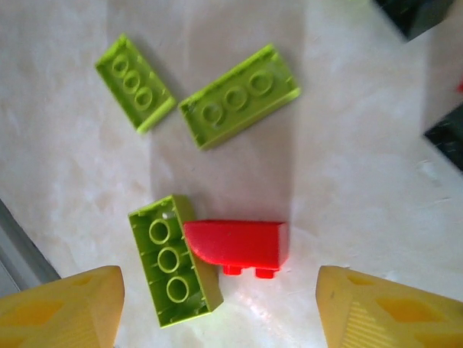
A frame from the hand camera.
> If the goal is to move the gripper toward the upturned lime lego seen at (174,260), is the correct sideways direction left or right?
left
> From the upturned lime lego seen at (174,260), in which camera directions and by how much does the red lego seen at (237,243) lie? Left/right, up/down, forward/back please. A rough figure will do.
3 cm to the right, then 2 cm up, then 3 cm back
